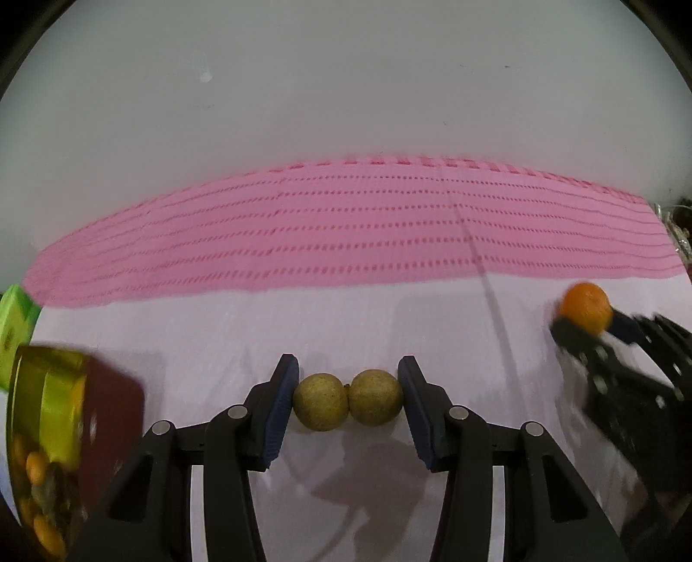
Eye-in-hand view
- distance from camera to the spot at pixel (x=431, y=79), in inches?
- Somewhere near 7.1 inches.
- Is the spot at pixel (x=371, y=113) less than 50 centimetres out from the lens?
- yes
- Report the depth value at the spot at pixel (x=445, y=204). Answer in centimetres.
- Roughly 21.8 centimetres.
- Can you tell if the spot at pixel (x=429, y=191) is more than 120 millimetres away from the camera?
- yes
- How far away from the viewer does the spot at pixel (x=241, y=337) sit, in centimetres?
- Depth: 15.7 centimetres.
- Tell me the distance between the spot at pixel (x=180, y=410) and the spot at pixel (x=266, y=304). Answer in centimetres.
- Around 9.1 centimetres.
